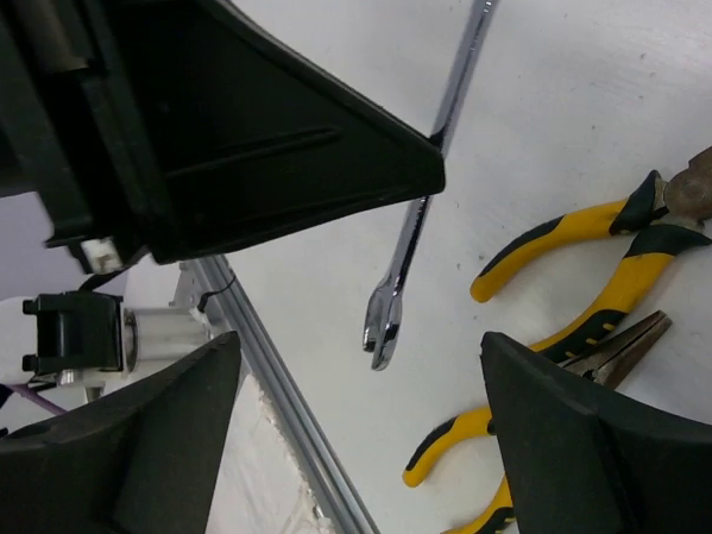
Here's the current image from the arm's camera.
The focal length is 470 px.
- In this picture, how far from the camera is the spot at pixel <52, 404>?
- 413 millimetres
- How far back from the lens is the spot at pixel <312, 190>?
- 137 millimetres
- What's the range from the camera to the spot at pixel <126, 136>?
- 113 millimetres
- What depth does the camera see the spot at pixel <678, 56> at?
- 176 millimetres
- Along the viewing direction, how far away is the spot at pixel <583, 245>?
- 201 millimetres
- Depth comparison between the spot at pixel <54, 306> and the spot at pixel <531, 334>: which is farther?
- the spot at pixel <54, 306>
- Can you measure the spot at pixel <531, 334> to the spot at pixel <126, 136>?
- 186 millimetres
